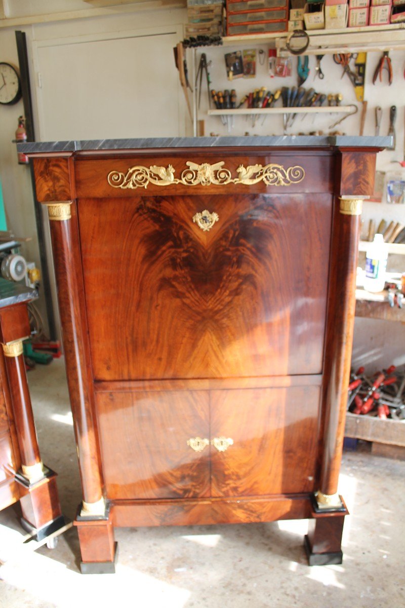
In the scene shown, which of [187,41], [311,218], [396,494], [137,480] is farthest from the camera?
[187,41]

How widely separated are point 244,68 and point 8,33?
5.27 ft

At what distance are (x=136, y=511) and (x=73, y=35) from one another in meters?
2.67

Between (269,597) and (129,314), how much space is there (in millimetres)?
1034

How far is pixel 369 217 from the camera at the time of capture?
8.51ft

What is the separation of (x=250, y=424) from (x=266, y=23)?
1.84 metres

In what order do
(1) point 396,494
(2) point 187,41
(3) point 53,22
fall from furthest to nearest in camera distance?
(3) point 53,22, (2) point 187,41, (1) point 396,494

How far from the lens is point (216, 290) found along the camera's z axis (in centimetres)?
149

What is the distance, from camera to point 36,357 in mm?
3344

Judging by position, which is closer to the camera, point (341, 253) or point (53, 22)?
point (341, 253)

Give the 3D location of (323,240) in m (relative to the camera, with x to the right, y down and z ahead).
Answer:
(0.36, -0.19, 1.46)

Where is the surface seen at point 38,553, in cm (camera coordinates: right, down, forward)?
(-61, 92, 181)

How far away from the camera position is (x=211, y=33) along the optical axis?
2.46 metres

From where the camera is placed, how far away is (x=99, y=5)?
8.99ft

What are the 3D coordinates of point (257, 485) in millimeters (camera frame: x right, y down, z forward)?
(194, 635, 1706)

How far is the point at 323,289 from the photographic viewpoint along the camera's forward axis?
1.50m

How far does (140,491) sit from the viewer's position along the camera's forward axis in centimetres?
171

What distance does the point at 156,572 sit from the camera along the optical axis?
5.63 ft

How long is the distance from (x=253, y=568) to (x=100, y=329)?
3.30ft

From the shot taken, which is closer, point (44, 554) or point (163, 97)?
point (44, 554)

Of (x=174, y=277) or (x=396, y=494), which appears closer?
(x=174, y=277)

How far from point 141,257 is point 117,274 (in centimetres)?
9

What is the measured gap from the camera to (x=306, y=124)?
255 cm
